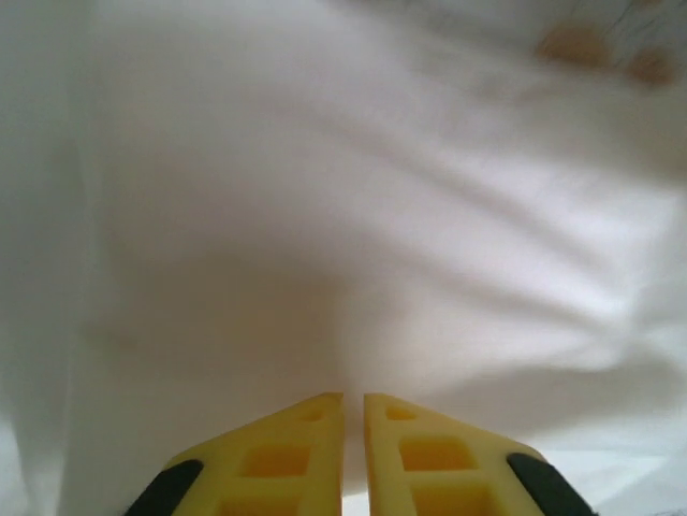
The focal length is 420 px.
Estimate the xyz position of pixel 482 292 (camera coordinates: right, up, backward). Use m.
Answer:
(0.050, -0.013, -0.155)

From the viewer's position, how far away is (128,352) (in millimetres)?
115

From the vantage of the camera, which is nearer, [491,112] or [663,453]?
[491,112]

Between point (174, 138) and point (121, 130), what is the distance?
1.3 centimetres

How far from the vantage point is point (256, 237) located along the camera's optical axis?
12.3 centimetres

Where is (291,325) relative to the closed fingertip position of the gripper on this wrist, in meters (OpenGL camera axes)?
(-0.019, 0.014, -0.037)

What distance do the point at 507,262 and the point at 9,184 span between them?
0.155 meters

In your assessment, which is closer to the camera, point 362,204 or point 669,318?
point 362,204

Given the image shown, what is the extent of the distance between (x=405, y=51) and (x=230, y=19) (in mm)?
53

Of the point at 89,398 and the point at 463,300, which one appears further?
the point at 463,300

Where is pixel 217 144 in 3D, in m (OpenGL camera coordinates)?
(-0.036, 0.032, -0.115)

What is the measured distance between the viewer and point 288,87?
0.119 m

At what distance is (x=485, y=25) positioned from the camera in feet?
0.451

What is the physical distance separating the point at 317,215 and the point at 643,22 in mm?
150

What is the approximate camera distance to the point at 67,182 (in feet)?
0.343

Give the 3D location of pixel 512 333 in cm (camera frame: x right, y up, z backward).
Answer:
(6.5, -2.9, -16.3)

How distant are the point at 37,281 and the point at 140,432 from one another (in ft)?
0.165

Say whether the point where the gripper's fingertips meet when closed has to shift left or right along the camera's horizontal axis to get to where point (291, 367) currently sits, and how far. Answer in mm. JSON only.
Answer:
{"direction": "left", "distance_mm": 19}

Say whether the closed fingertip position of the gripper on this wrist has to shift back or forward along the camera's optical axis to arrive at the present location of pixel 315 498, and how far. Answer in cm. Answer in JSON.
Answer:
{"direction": "back", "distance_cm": 3.8}

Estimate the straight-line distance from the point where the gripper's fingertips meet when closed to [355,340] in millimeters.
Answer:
46

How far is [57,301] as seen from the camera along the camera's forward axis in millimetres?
108

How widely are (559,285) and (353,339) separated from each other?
9.0cm

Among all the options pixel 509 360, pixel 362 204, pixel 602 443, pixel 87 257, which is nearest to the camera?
pixel 87 257

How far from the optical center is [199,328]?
0.121m

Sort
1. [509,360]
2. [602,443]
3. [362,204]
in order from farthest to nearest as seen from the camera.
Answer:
1. [602,443]
2. [509,360]
3. [362,204]

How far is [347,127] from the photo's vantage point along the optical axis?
0.127 m

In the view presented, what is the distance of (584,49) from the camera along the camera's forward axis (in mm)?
153
